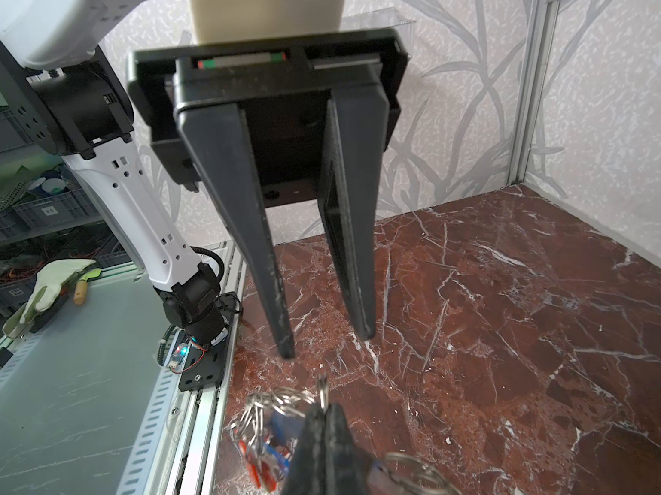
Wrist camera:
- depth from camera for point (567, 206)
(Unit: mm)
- 649 mm
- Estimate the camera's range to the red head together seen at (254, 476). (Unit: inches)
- 13.4 in
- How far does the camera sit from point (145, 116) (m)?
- 0.104 m
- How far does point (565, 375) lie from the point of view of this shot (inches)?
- 14.8 in
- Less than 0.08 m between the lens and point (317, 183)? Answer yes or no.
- No
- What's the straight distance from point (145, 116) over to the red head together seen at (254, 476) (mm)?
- 383 mm
